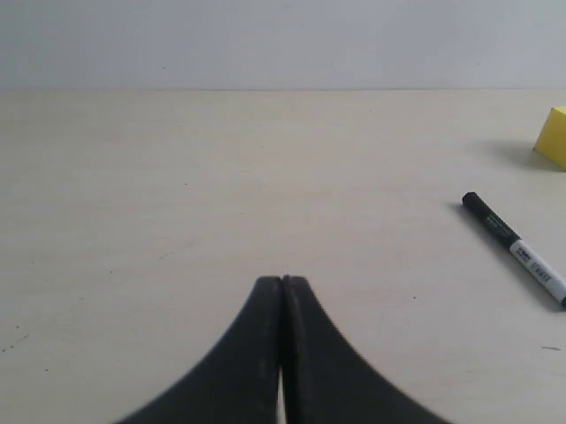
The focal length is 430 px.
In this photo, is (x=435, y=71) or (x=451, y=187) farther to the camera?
(x=435, y=71)

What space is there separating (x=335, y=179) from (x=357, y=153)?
0.071 meters

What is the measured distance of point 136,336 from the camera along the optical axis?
307mm

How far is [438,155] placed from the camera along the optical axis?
1.778 ft

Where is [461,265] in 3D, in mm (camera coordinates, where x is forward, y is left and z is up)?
(384, -157, -64)

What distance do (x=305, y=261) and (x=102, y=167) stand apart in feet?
0.832

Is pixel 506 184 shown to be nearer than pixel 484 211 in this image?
No

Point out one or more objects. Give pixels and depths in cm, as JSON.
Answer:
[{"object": "marker", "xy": [515, 248], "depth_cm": 39.0}]

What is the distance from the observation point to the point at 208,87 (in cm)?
66.2

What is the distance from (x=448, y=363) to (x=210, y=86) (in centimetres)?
50.6

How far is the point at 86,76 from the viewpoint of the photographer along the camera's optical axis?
62.6 centimetres

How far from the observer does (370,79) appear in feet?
2.270

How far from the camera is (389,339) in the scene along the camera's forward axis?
1.039 feet

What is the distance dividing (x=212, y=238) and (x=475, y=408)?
0.781ft

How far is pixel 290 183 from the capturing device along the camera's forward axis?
47.4cm

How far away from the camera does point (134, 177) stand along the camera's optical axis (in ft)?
1.523

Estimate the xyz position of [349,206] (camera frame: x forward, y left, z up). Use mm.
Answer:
(446, -70, -14)
